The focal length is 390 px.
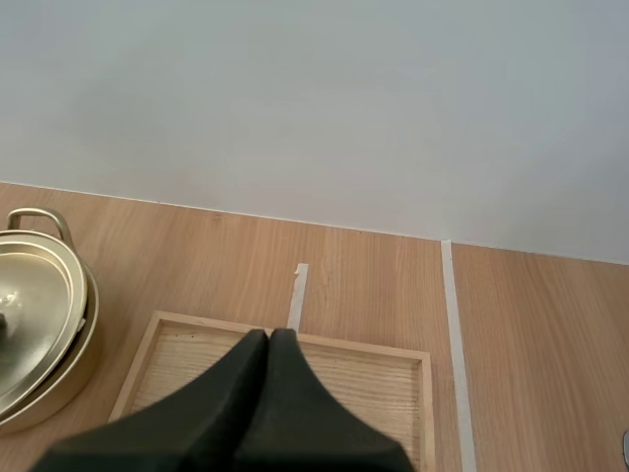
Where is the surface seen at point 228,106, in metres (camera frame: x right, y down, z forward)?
(-0.077, -0.117, 0.354)

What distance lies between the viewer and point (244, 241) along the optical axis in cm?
45.1

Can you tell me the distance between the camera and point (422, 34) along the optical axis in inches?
11.17

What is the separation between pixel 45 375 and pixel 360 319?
26.9cm

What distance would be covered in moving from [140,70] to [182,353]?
0.830ft

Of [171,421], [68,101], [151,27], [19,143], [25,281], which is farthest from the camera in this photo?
[19,143]

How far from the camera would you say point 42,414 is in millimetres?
310

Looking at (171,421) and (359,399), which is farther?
(359,399)

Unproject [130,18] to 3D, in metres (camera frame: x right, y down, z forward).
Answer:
(-0.141, -0.167, 0.300)

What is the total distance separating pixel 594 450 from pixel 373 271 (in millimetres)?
251

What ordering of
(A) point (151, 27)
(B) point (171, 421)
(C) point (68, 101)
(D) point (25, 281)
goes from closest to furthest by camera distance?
1. (B) point (171, 421)
2. (A) point (151, 27)
3. (D) point (25, 281)
4. (C) point (68, 101)

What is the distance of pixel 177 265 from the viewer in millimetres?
426

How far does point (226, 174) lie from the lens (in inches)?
16.70

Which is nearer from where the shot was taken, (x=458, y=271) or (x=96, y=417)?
(x=96, y=417)

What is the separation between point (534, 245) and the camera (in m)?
0.451

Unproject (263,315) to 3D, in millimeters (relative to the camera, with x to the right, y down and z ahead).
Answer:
(-52, 81, 395)

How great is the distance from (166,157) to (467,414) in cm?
38.9

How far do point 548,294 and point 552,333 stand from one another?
4.7cm

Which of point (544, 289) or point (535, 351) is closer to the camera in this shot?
point (535, 351)

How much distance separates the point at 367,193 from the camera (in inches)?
16.59

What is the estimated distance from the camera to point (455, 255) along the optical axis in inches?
17.85

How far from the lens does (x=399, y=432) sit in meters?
0.327

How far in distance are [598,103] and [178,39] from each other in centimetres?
33.7
